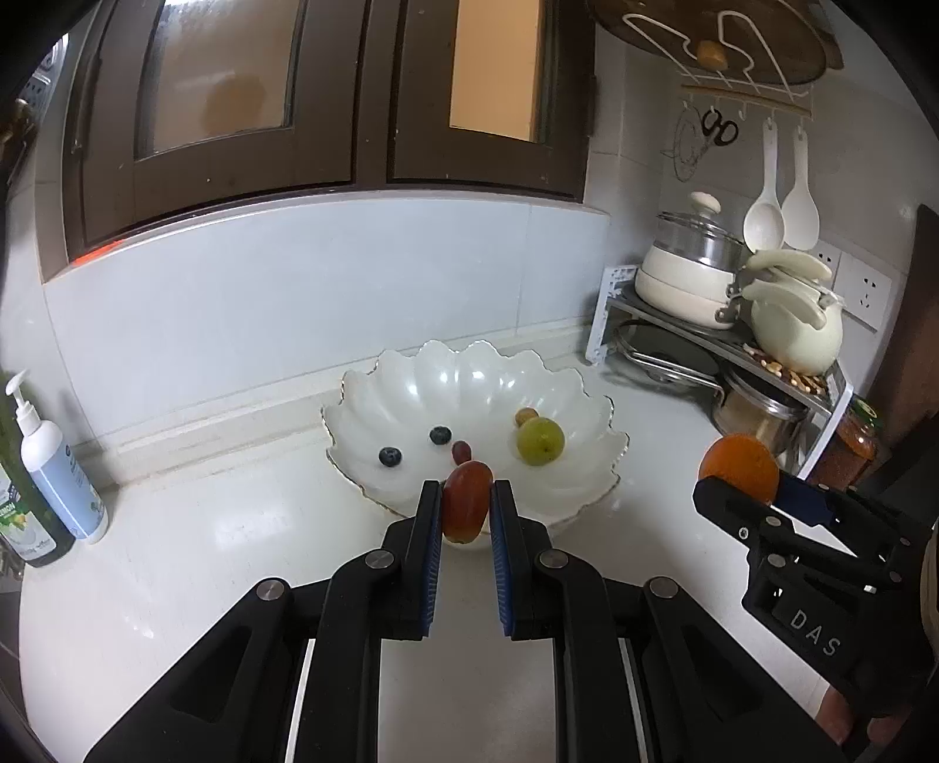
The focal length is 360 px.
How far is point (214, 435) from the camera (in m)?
0.328
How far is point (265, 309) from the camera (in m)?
0.316
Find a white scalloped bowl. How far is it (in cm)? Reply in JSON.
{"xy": [382, 394], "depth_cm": 39.2}
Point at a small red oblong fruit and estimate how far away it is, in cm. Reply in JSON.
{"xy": [467, 499], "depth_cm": 11.2}
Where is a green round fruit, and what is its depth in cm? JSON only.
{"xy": [540, 441], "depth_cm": 34.2}
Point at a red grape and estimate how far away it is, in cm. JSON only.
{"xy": [462, 451], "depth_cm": 35.3}
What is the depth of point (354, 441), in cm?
33.1
